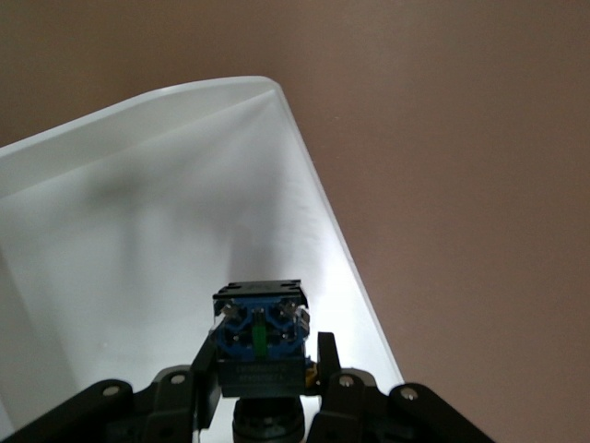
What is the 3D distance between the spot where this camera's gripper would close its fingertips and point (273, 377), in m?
0.04

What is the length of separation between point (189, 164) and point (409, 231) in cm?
20.6

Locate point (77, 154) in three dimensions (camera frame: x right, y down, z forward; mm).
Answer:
(-143, -44, 230)

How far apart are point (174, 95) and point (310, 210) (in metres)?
0.12

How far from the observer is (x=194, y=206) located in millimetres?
257

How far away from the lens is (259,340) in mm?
130

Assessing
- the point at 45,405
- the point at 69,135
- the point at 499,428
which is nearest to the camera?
the point at 69,135

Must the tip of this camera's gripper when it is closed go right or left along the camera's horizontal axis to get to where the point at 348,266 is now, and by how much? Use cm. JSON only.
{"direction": "right", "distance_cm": 4.8}

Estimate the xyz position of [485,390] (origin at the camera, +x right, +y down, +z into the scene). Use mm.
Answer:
(178, 159, 334)

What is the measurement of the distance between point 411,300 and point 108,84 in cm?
35.0

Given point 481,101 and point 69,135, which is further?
point 481,101

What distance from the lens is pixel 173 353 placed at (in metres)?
0.25

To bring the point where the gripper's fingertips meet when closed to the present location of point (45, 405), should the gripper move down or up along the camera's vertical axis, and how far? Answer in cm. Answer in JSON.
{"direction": "down", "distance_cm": 6.8}

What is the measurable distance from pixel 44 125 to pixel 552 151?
483 mm

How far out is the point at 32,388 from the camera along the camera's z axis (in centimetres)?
24.8

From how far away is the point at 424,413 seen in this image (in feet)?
0.33

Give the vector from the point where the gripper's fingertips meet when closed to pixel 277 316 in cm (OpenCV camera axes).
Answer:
(0.3, -2.6, -3.3)

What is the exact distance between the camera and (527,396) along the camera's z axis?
13.16 inches

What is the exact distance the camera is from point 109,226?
9.96 inches

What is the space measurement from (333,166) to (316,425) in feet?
0.88

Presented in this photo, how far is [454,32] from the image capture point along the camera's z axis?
33.9cm

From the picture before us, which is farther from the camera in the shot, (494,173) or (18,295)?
(494,173)

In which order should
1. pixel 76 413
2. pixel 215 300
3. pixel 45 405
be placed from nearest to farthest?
pixel 76 413 < pixel 215 300 < pixel 45 405

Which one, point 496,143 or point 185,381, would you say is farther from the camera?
point 496,143

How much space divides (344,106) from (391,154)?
6.3 centimetres

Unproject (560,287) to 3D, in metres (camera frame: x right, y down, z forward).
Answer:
(0.250, 0.061, 0.336)

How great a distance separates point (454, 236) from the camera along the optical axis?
1.103ft
